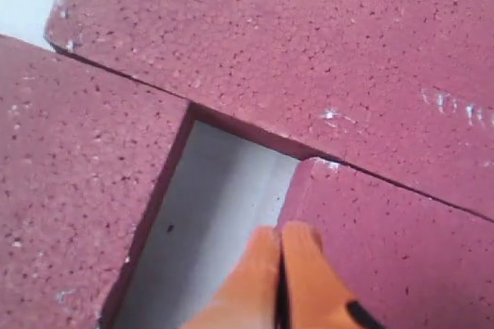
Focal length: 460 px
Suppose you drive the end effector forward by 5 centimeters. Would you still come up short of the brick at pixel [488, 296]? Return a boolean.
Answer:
True
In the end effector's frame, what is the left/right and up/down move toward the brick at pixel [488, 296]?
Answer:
Right: 9.2 centimeters, then down: 6.7 centimeters.
